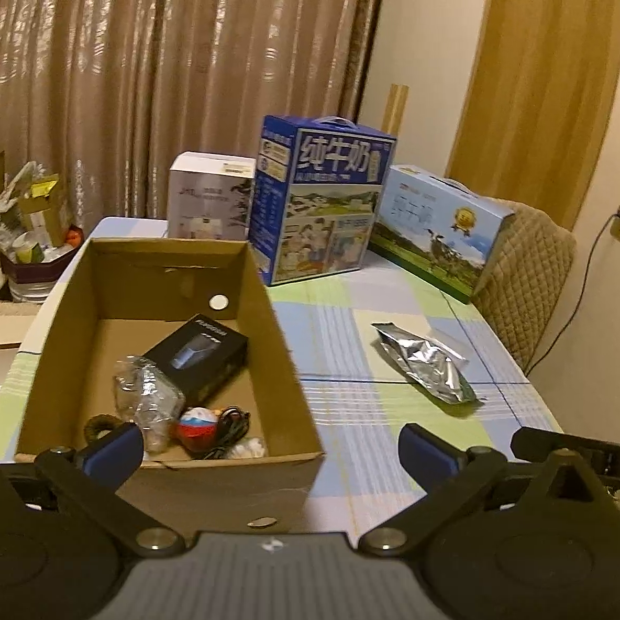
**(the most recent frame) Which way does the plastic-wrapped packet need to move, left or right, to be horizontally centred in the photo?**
right

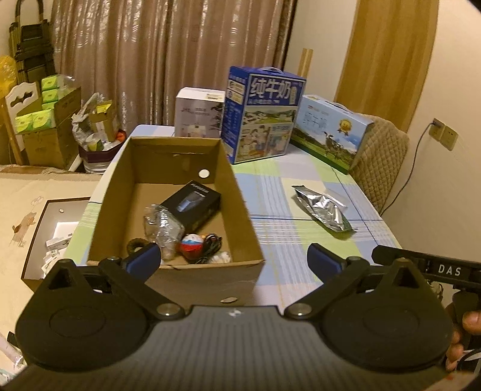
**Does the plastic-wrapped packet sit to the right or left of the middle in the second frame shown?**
left

